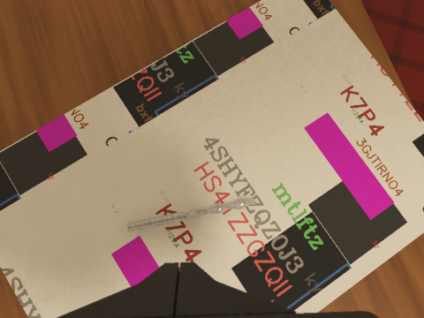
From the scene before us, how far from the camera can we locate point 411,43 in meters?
0.238

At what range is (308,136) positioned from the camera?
0.681 ft

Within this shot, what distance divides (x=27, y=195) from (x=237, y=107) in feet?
0.367

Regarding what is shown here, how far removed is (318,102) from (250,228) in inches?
2.94

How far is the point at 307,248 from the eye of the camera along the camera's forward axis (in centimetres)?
19.5

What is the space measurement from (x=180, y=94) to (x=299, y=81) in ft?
0.207

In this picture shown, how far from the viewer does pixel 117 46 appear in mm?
220

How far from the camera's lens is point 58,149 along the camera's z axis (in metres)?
0.194

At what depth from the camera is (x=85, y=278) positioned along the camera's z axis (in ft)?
0.600

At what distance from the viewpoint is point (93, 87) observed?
21.4cm

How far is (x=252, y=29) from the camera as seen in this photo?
217 millimetres

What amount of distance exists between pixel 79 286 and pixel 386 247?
147 millimetres

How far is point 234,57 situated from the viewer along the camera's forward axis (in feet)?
0.698

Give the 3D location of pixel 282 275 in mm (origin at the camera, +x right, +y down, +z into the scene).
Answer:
(34, 55, 192)

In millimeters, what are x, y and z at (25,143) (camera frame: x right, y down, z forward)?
(-91, -8, 193)

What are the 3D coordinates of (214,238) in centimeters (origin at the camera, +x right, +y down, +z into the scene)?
(0.1, 3.8, 19.2)
